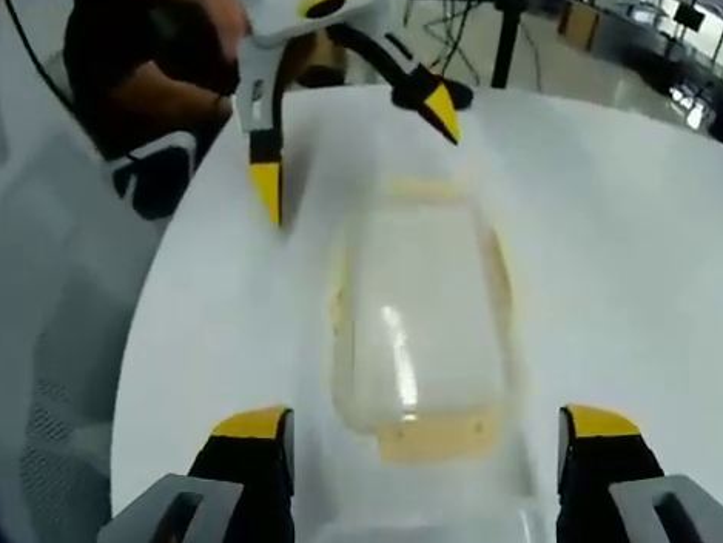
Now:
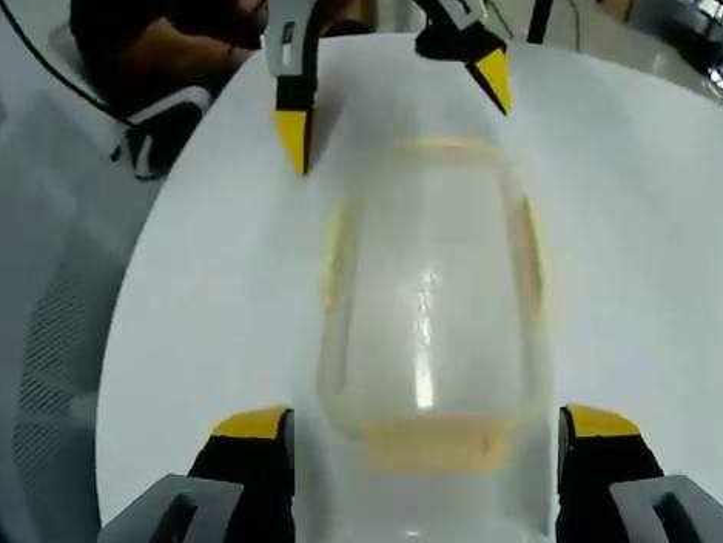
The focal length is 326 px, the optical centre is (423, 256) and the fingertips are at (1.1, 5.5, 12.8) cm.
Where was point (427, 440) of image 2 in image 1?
[425, 429]
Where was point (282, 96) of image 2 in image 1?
[255, 150]
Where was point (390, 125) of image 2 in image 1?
[365, 173]
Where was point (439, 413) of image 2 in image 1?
[434, 405]
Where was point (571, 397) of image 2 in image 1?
[567, 396]
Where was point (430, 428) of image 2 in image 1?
[427, 418]
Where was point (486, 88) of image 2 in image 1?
[439, 127]
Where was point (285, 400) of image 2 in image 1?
[285, 400]
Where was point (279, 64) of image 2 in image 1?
[250, 119]
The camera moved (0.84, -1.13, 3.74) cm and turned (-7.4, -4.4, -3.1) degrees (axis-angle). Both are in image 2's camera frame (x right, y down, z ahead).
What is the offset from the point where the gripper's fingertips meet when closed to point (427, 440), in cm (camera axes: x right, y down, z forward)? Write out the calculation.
Same point in image 1: (425, 429)
Lens distortion: noticeable, but triangulation still works here
Without the rotation = (425, 429) rotated by (7.4, 4.4, 3.1) degrees = (442, 379)
Disparity in y = 379 - 440 = -61 px
Pixels from centre = 379 - 256 = 123 px
Depth = (focal length × move down - pixels from centre × move ahead) / disparity = (326 × (-1.13) - 123 × 3.74) / (-61) = (-368.38 - 460.02) / (-61) = -828.4 / (-61) = 13.6 cm
Right of the camera ≈ 0.2 cm
Down from the camera ≈ 8.6 cm
Offset = (right, down, depth) - fingertips = (0.2, 8.6, 13.6) - (1.1, 5.5, 12.8) = (-0.9, 3.1, 0.8) cm
Between the fingers? no
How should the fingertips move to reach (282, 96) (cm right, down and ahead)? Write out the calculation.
Same point in image 1: (255, 150)
Lens distortion: too large to triangulate
Depth ≈ 16.7 cm
Right of the camera ≈ -8.6 cm
Down from the camera ≈ -9.7 cm
Offset = (right, down, depth) - fingertips = (-8.6, -9.7, 16.7) - (1.1, 5.5, 12.8) = (-9.7, -15.2, 3.9) cm
Between the fingers? no
